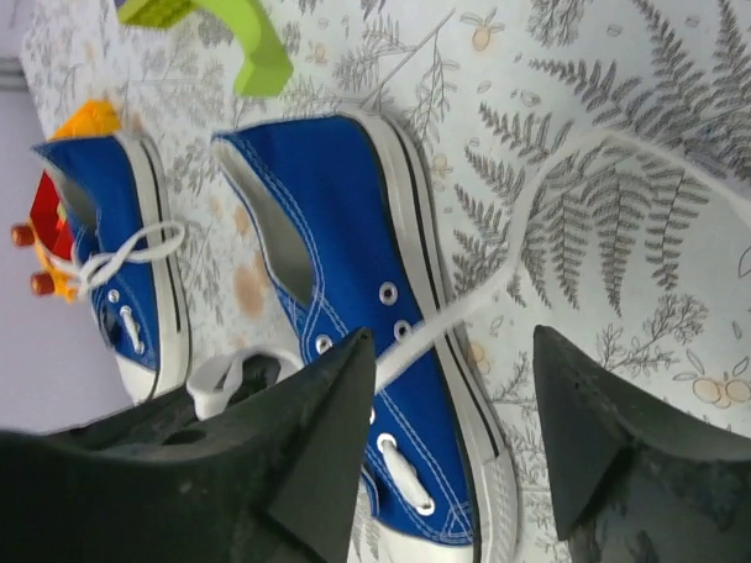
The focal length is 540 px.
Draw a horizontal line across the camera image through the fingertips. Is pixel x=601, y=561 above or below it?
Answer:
Below
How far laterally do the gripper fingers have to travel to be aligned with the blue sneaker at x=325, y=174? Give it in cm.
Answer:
Left by 5.3 cm
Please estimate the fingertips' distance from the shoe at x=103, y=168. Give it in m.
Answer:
Approx. 0.400 m
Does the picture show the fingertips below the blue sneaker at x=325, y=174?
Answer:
Yes
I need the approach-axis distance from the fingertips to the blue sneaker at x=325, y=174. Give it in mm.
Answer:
Approx. 90 mm
